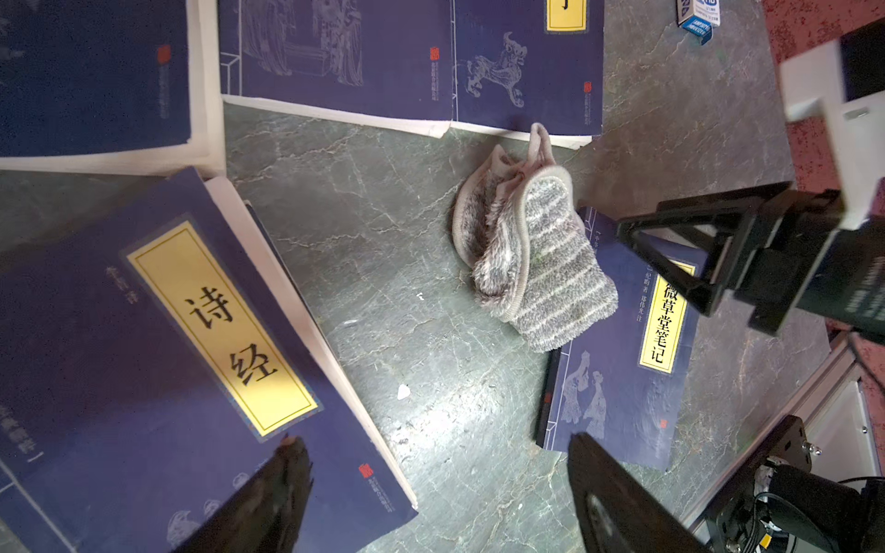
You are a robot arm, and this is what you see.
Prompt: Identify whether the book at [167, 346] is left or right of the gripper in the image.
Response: The book at [167, 346]? left.

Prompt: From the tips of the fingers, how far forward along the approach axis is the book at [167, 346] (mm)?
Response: Roughly 41 mm ahead of the tips.

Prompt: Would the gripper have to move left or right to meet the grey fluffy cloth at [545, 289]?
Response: It's right for the grey fluffy cloth at [545, 289].

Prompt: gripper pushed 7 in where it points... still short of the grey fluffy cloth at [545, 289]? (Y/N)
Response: N

